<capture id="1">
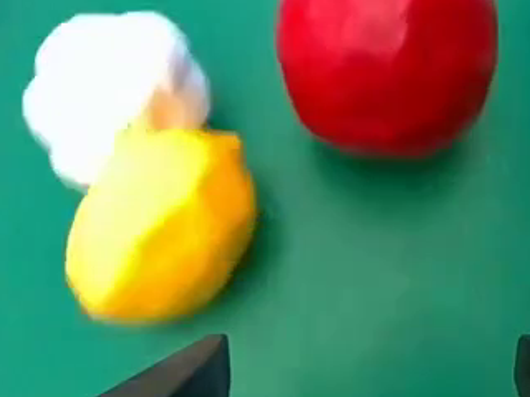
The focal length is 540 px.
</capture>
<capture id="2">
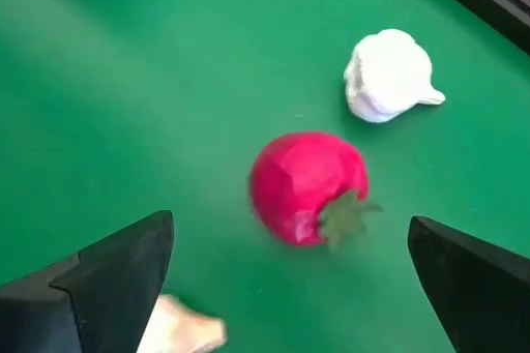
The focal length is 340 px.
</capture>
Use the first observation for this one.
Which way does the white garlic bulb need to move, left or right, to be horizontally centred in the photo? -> Right
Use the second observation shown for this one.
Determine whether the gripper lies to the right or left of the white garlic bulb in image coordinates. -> Left
